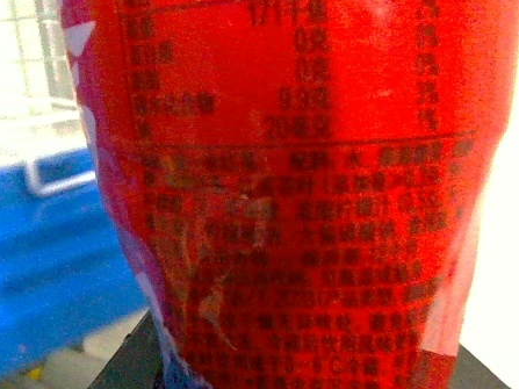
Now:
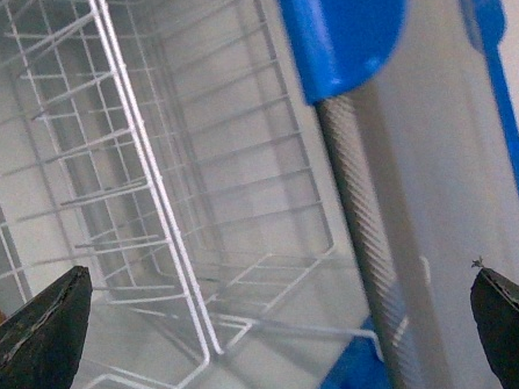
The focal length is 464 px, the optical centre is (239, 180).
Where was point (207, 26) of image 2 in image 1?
out of view
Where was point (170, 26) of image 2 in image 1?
out of view
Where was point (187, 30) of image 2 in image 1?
out of view
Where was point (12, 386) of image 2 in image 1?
on the gripper
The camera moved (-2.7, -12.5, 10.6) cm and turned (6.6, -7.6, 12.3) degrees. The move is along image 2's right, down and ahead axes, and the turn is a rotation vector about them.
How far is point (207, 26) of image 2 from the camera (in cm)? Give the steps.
Same point in image 1: out of view, so can't triangulate
Estimated depth ≈ 52.0 cm
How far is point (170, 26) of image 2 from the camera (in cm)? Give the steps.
Same point in image 1: out of view, so can't triangulate
Estimated depth ≈ 54.2 cm
